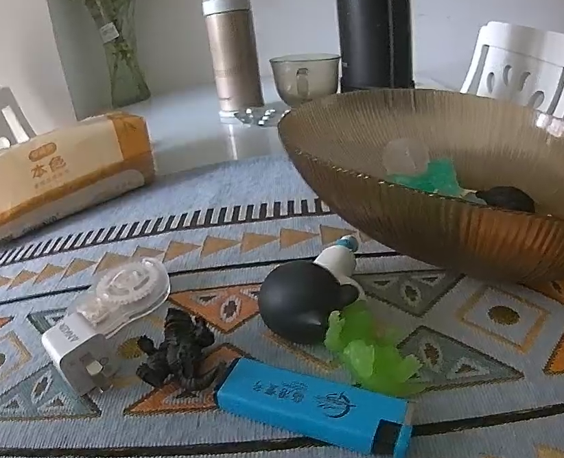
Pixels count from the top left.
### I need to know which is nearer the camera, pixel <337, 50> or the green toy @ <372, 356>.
The green toy @ <372, 356>.

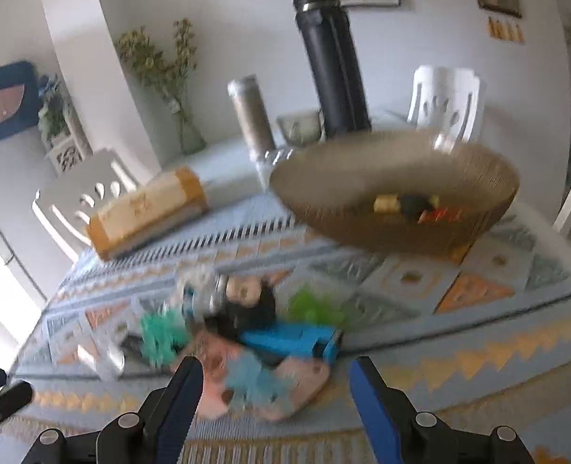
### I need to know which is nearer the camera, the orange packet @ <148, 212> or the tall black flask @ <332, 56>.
The orange packet.

